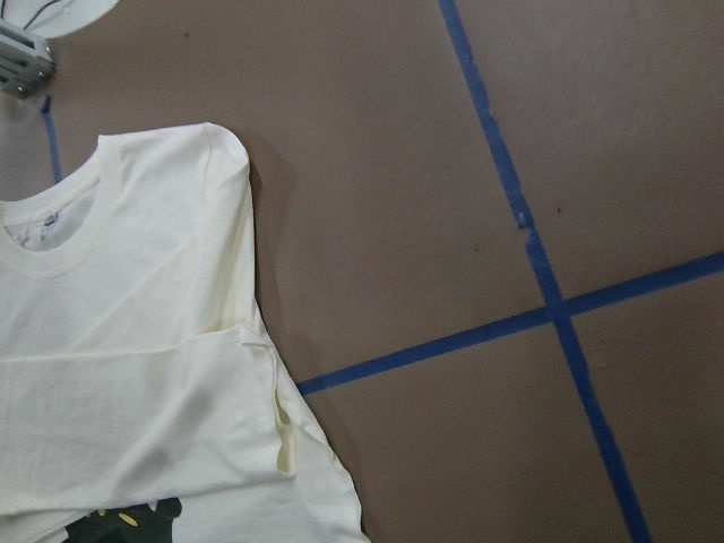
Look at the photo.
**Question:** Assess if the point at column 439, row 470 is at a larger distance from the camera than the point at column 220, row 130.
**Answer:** nope

